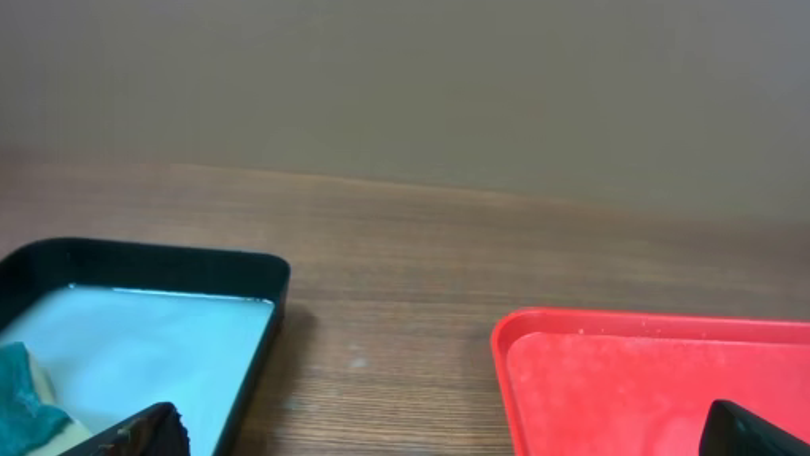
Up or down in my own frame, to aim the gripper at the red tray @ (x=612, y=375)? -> Down.
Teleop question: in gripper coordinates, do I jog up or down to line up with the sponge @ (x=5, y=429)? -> Down.
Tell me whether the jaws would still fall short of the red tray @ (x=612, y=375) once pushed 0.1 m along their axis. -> Yes.
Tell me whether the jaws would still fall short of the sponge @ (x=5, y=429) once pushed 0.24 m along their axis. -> No.
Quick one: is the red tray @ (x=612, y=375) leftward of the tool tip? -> No.
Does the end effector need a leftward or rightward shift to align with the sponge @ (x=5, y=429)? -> Left.
